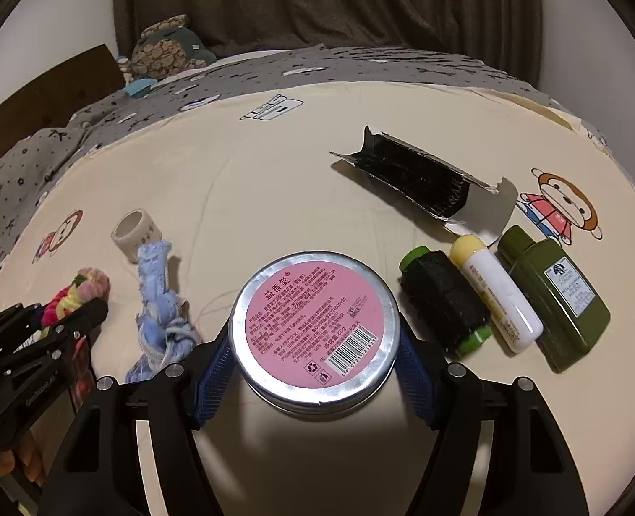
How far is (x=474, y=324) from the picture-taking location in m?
0.087

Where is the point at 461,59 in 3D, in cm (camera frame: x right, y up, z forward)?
(52.9, 71.5, 61.7)

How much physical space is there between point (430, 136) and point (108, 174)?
0.445 meters

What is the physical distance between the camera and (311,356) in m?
0.083

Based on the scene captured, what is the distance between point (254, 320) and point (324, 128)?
0.709 feet

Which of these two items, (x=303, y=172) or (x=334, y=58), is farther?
(x=334, y=58)

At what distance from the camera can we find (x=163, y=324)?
104 mm

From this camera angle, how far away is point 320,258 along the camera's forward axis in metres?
0.106

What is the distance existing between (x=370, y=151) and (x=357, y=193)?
38 millimetres

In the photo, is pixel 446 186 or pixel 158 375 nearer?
pixel 158 375

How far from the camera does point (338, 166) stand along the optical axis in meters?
0.194

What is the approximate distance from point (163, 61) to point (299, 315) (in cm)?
165.8

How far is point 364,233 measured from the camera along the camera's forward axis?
149 millimetres

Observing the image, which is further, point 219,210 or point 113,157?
point 113,157

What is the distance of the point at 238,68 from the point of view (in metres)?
0.650

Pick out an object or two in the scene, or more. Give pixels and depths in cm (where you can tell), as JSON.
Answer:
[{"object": "pink label", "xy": [313, 323], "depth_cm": 9.0}, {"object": "torn black carton", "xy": [422, 181], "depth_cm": 15.0}, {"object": "dark green bottle", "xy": [556, 298]}]

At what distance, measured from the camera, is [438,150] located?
0.198 metres

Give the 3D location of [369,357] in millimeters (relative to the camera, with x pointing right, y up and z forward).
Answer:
(17, -34, 81)
